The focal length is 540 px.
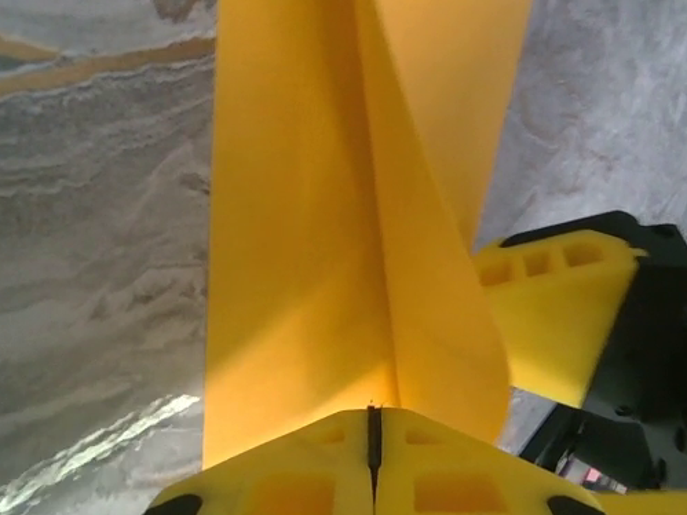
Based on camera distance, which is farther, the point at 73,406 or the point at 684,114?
the point at 684,114

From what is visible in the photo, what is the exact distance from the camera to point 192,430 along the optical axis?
0.101m

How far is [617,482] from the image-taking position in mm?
398

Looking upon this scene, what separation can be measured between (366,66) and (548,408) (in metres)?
0.341

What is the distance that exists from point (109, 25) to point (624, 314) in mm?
135

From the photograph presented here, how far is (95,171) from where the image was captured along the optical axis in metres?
0.069

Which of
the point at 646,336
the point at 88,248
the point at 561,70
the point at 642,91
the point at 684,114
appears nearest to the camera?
the point at 88,248

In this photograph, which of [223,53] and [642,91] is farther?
[642,91]

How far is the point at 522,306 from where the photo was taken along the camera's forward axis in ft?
0.476

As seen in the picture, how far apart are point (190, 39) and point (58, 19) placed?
0.017 m

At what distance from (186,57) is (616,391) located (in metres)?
0.149

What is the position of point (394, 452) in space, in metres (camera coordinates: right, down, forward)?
(0.007, 0.027, 0.075)

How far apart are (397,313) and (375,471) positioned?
0.066 metres

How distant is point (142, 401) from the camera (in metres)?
0.090

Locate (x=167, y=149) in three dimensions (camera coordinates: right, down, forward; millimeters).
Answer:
(-24, -15, 75)

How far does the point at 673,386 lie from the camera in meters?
0.149

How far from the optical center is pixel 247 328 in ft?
0.335

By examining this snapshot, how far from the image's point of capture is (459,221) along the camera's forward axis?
0.503 ft

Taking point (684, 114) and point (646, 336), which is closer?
point (646, 336)

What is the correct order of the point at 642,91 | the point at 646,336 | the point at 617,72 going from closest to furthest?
the point at 646,336, the point at 617,72, the point at 642,91

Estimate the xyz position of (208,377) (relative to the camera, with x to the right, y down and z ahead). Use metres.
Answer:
(-0.024, 0.022, 0.100)

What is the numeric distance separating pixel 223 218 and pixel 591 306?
10.2 centimetres

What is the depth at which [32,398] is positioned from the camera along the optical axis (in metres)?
0.075
